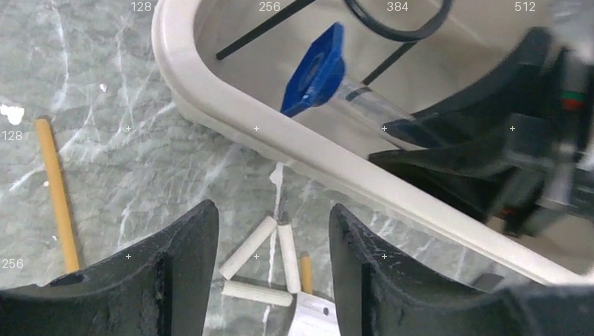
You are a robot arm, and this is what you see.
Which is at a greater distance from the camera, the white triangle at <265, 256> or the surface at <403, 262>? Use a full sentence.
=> Of the pair the white triangle at <265, 256> and the surface at <403, 262>, the one farther out is the white triangle at <265, 256>.
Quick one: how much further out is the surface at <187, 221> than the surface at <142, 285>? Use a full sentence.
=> Relative to the camera, the surface at <187, 221> is deeper than the surface at <142, 285> by 43 mm.
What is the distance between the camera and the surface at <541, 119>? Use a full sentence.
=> Relative to the camera, the surface at <541, 119> sits at a depth of 162 mm.
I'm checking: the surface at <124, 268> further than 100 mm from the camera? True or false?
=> false
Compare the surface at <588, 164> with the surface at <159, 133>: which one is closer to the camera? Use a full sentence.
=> When the surface at <588, 164> and the surface at <159, 133> are compared by distance to the camera, the closer is the surface at <588, 164>.
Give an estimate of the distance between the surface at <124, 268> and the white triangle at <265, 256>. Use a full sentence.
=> The real-world distance between the surface at <124, 268> and the white triangle at <265, 256> is approximately 224 mm.
